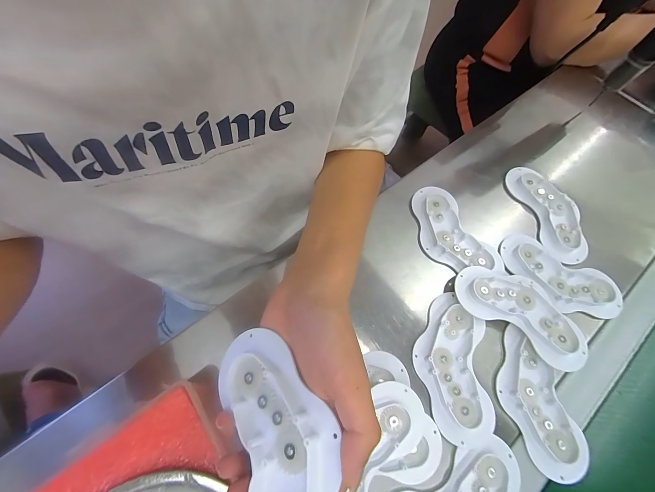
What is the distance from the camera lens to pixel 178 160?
23.2 cm

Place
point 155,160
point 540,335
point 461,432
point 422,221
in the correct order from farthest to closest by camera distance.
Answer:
point 422,221, point 540,335, point 461,432, point 155,160

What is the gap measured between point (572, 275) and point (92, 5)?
1.615 feet

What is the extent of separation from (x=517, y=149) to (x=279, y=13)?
1.377ft

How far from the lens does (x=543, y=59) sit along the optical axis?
0.532 metres

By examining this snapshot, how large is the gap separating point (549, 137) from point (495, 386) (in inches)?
15.48

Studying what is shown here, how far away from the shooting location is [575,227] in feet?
1.239

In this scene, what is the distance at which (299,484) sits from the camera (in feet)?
0.543

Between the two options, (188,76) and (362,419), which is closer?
(362,419)

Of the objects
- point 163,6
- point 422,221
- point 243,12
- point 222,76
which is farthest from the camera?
point 422,221

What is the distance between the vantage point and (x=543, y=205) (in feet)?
1.306

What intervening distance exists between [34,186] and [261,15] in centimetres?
20.2

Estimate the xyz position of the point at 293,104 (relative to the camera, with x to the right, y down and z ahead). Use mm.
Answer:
(-28, -119, 243)

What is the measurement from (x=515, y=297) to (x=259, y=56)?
35.0cm

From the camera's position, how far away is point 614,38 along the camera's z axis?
0.508m

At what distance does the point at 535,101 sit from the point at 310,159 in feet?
1.511

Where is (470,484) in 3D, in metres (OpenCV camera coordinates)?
(0.133, 0.221, 0.269)

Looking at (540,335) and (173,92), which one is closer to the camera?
(173,92)

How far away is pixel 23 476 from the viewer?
39.0 cm

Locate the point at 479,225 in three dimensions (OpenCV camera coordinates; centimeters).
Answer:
(20.9, -2.8, 39.8)

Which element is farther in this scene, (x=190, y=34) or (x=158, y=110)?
(x=158, y=110)

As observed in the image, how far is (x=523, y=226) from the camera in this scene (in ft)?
1.280

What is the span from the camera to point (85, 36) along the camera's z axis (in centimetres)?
14.6
